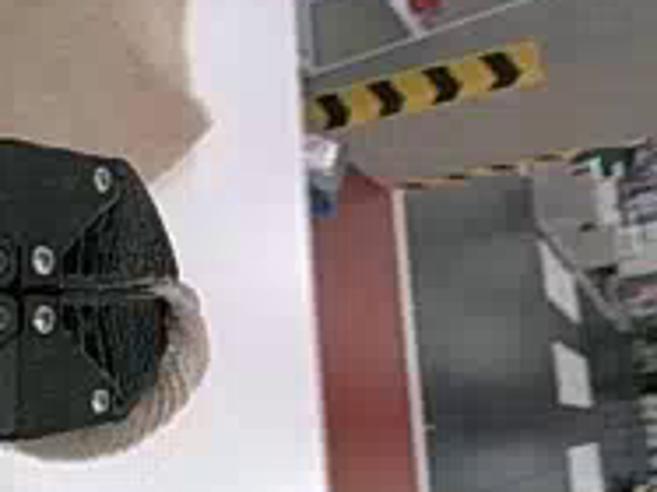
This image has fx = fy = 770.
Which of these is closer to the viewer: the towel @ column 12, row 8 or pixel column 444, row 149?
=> The towel @ column 12, row 8.
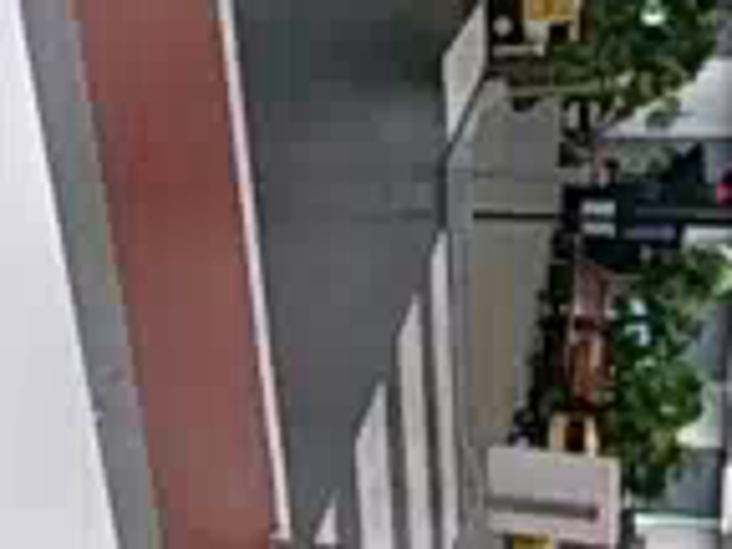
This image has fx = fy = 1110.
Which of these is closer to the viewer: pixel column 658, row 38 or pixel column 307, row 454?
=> Pixel column 307, row 454.
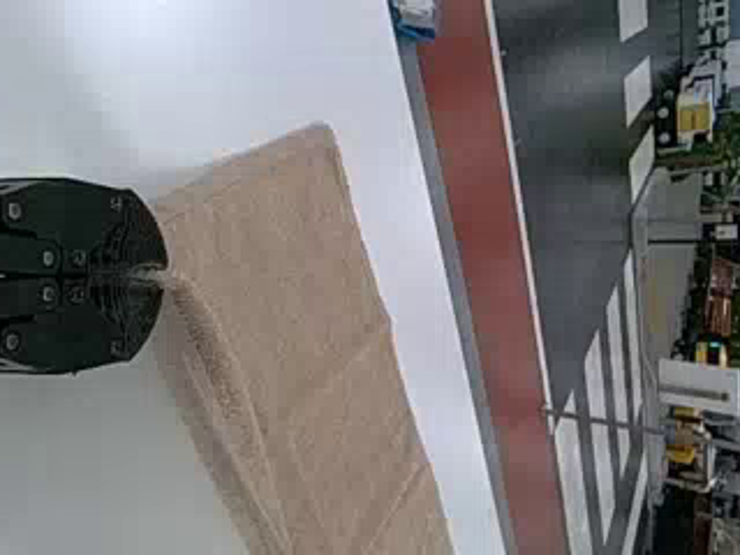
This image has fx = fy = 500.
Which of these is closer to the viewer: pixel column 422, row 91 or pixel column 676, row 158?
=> Pixel column 422, row 91.
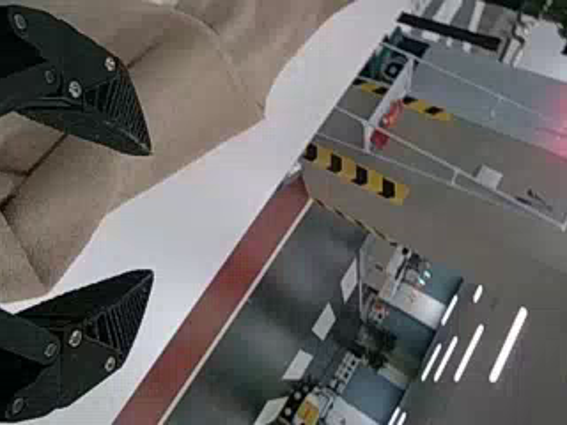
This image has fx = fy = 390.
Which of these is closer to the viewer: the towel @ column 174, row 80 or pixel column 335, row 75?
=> The towel @ column 174, row 80.
